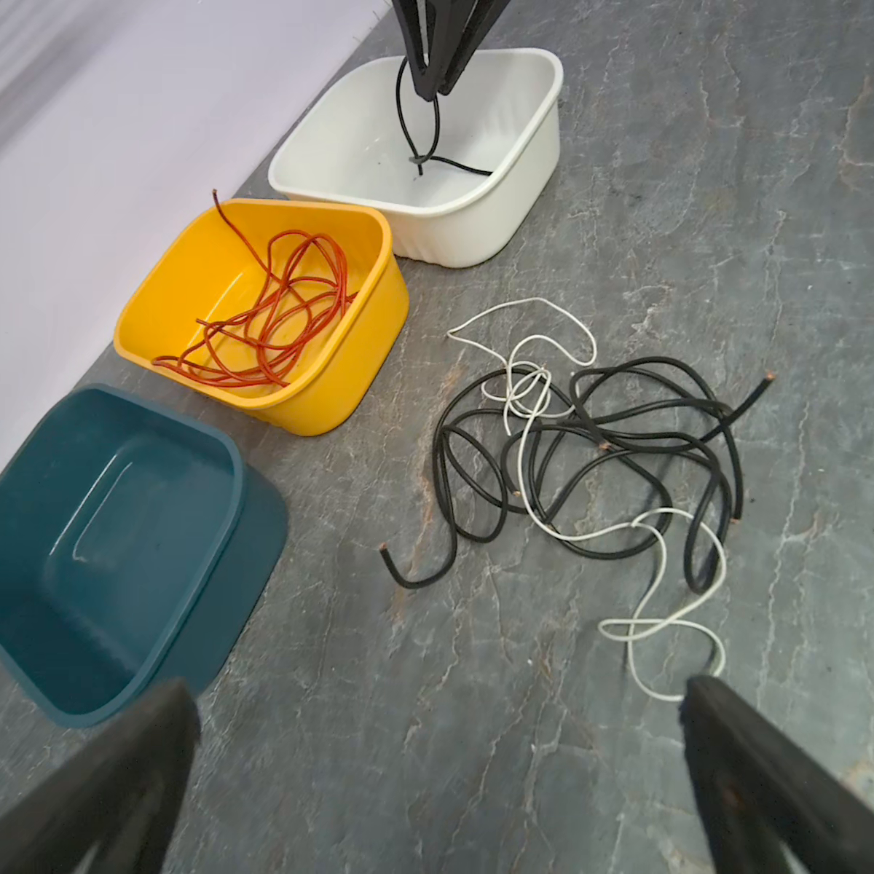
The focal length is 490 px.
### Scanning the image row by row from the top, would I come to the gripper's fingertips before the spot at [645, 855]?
Yep.

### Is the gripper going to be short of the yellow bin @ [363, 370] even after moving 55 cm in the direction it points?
Nope

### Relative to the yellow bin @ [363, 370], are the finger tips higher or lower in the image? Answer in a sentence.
In the image, the finger tips appear lower than the yellow bin @ [363, 370].

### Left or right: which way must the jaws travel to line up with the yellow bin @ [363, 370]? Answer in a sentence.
To line up with the yellow bin @ [363, 370], the gripper must shift left.

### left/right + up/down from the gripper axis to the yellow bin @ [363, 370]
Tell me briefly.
It's 4.1 cm to the left and 3.2 cm down.

